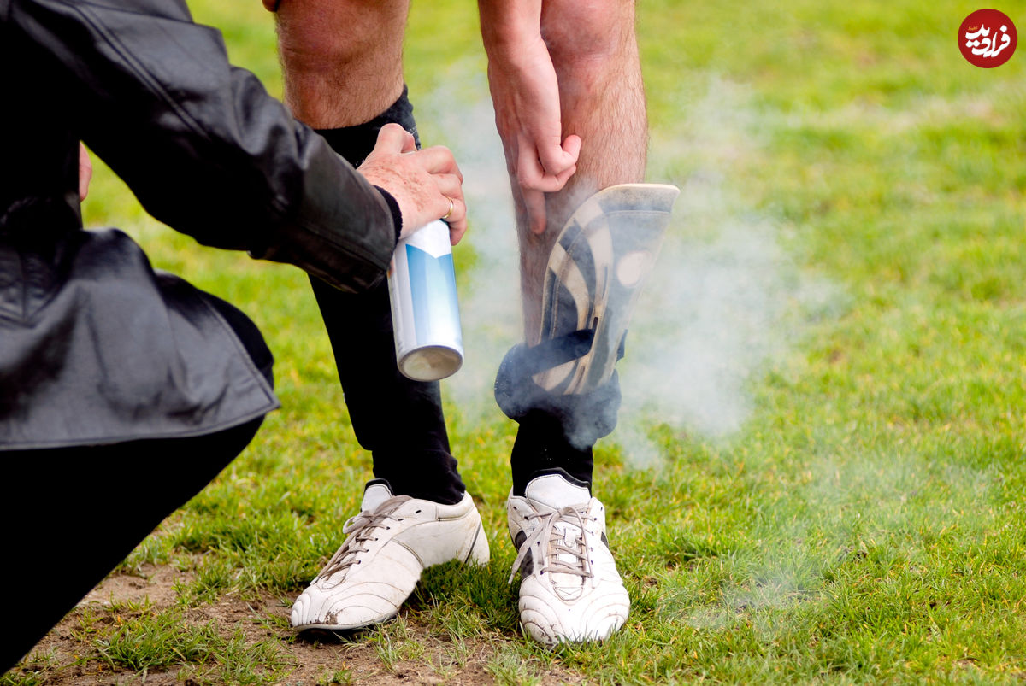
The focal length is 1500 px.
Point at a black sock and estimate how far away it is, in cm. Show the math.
Position in the image: (545, 451)
Opposite edges: (515, 441), (593, 467)
Size in the image = sqrt((593 - 515)^2 + (467 - 441)^2) = 82 px
Physical size ≈ 9.6 cm
Distance = focal length * physical size / size in the image = 1500 * 9.6 / 82 = 175.6 cm
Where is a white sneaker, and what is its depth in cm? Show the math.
Position in the image: (386, 557)
Opposite edges: (292, 623), (473, 501)
Size in the image = sqrt((473 - 292)^2 + (623 - 501)^2) = 218 px
Physical size ≈ 24.7 cm
Distance = focal length * physical size / size in the image = 1500 * 24.7 / 218 = 170.0 cm
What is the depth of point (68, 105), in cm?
127.9
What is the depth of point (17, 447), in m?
1.239
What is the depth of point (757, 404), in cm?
223.7
